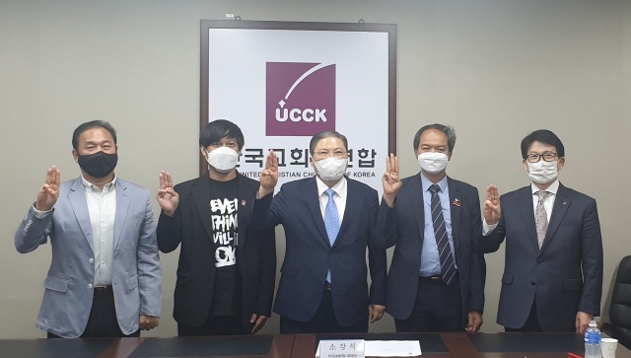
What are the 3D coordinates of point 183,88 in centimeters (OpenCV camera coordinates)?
(-93, -64, 365)

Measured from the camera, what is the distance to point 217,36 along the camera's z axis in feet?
12.0

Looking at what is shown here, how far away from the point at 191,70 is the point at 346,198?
5.07ft

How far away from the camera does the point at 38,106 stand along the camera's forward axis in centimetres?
361

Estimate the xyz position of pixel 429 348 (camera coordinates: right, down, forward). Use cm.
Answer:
(48, 71, 215)

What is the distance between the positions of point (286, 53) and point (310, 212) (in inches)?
53.0

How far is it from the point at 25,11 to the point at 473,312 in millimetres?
3580

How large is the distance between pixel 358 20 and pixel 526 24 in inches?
49.3

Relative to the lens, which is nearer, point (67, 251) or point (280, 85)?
point (67, 251)

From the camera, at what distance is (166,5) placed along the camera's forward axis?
3.66 meters

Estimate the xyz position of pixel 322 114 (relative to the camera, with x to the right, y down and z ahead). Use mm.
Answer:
(53, -461, 3699)

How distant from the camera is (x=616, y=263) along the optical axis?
3.84 meters

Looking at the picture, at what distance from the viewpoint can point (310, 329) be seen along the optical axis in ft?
9.34

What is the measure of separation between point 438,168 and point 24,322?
3.05 meters

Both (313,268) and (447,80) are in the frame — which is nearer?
(313,268)

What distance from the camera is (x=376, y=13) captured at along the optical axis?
3.75 meters

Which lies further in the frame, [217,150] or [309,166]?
[309,166]

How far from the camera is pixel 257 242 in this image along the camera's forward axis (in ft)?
9.69

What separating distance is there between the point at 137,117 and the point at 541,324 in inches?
114

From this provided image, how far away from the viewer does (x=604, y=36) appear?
3824 mm

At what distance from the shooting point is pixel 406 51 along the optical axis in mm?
3752
